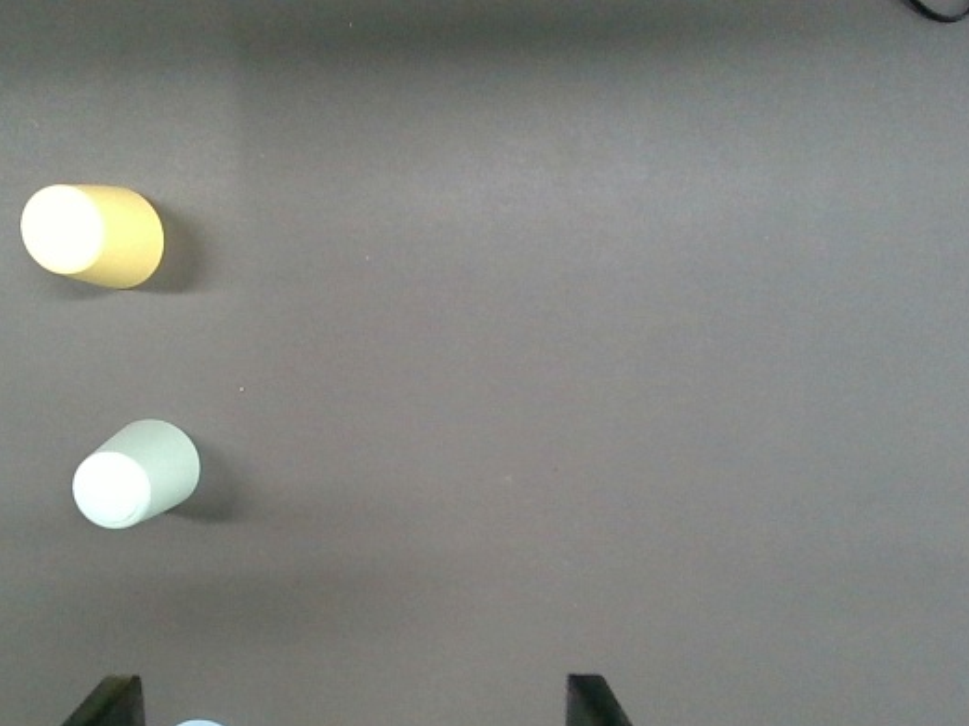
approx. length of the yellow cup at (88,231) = 0.099 meters.
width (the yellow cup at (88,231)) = 0.064 meters.
